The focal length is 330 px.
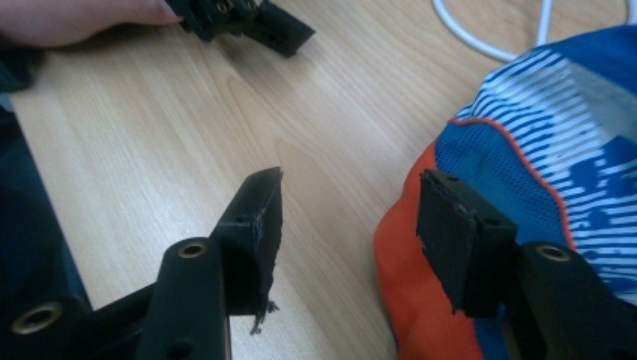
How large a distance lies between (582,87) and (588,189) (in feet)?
0.13

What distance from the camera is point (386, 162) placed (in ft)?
0.61

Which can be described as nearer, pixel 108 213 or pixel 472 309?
pixel 472 309

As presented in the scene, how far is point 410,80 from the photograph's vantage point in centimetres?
20.8

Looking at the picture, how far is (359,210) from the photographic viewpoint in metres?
0.18

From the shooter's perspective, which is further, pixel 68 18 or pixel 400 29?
pixel 400 29

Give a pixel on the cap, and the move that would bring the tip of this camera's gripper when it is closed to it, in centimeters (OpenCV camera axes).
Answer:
[555,135], offset (9.2, -2.5, 2.5)

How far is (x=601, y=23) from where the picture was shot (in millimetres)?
219

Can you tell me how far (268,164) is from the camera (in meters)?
0.19

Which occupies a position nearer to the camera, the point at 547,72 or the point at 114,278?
the point at 547,72

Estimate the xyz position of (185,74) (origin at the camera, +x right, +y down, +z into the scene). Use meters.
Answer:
(-0.088, -0.070, 0.216)

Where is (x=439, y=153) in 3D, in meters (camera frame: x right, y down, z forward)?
(0.055, -0.012, 0.148)

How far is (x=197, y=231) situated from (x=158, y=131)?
7.1cm

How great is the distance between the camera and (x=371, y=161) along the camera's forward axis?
187mm

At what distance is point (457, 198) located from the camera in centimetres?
8.3

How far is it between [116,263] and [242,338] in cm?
7.8

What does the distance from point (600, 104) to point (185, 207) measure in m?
0.20

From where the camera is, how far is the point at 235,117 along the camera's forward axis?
201 mm
